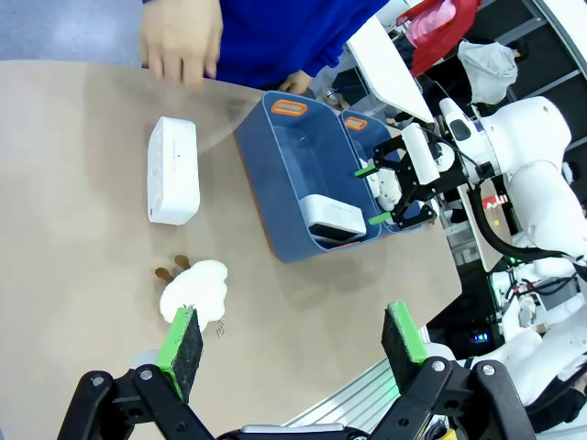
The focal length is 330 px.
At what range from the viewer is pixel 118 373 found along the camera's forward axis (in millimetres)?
316

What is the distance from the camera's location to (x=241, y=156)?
0.55m

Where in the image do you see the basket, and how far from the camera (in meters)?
(276, 175), 0.485 meters

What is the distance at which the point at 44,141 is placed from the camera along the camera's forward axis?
333mm

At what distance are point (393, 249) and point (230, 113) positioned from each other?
0.49 metres

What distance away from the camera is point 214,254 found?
457 millimetres

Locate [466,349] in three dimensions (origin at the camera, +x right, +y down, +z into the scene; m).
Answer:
(1.463, 1.055, 2.415)

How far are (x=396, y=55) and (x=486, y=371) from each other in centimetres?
178.5

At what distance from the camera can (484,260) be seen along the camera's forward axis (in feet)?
5.45

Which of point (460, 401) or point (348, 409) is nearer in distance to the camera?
point (460, 401)

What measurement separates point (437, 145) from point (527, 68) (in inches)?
160.39

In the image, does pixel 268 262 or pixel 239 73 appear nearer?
pixel 268 262

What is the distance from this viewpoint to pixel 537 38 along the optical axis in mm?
2729

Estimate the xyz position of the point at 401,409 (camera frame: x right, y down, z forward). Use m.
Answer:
(0.030, 0.051, 0.080)

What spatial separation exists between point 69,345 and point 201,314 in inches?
6.51

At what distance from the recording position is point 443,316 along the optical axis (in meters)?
2.01

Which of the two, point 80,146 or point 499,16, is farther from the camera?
point 499,16

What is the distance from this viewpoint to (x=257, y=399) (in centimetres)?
41.8
